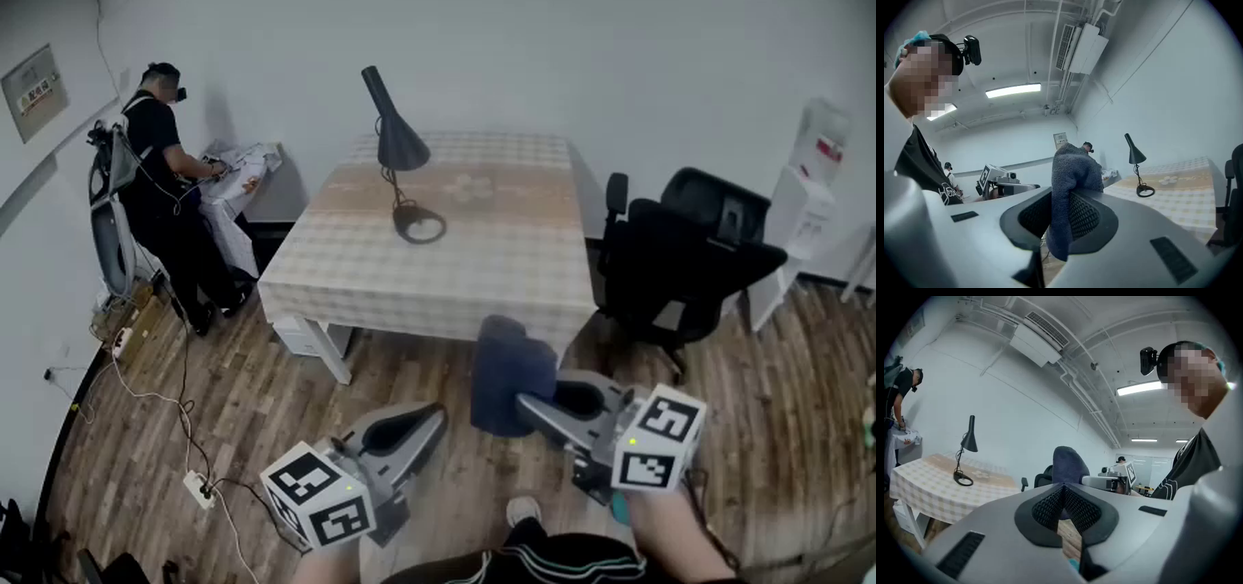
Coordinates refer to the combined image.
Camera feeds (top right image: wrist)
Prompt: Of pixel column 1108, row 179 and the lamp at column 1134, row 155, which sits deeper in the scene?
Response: pixel column 1108, row 179

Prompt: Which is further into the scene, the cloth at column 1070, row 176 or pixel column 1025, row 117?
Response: pixel column 1025, row 117

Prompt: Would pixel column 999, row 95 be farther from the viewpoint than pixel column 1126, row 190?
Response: yes

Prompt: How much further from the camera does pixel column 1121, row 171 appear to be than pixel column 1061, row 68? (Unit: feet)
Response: 0.9

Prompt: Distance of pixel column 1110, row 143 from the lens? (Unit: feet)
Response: 6.0

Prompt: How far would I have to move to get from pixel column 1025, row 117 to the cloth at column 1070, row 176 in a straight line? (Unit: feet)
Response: 10.9

